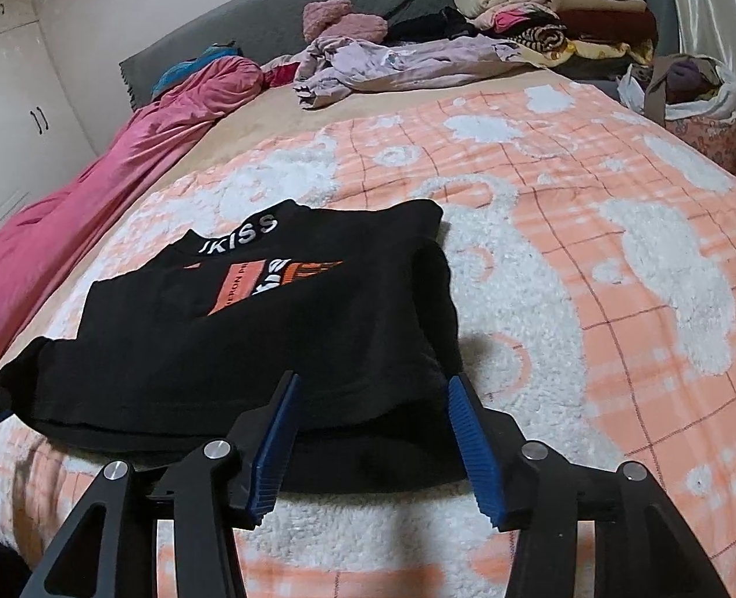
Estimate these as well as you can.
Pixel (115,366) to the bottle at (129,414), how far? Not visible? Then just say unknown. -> unknown
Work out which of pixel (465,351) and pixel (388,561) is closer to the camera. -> Pixel (388,561).
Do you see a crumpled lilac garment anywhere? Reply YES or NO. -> YES.
